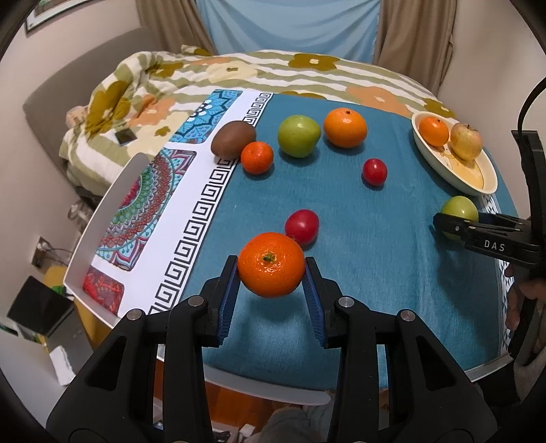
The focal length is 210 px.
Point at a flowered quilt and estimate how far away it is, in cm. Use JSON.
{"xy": [152, 91], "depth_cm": 76.8}
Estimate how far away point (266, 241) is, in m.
0.107
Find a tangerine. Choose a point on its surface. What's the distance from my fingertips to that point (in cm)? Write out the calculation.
Where the fingertips would meet: at (271, 263), depth ≈ 13.1 cm
Tangerine: at (272, 262), depth ≈ 9.8 cm
Forward = object depth - fingertip depth = 9.8 - 13.1 = -3.3 cm
Right of the fingertips ≈ 0.0 cm
Down from the fingertips ≈ -0.9 cm
Total distance = √(forward² + right² + down²) = √((-3.3)² + 0.0² + (-0.9)²) = 3.4 cm
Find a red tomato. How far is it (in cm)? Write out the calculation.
Pixel: (302, 225)
Edges: (289, 216), (316, 235)
Span in the image = √((316 - 289)² + (235 - 216)²) = 33 px
Real span ≈ 2.9 cm
Depth = focal length × real span / span in the image = 210 × 2.9 / 33 = 18.5 cm
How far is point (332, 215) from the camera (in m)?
0.212
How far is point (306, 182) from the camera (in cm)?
23.7
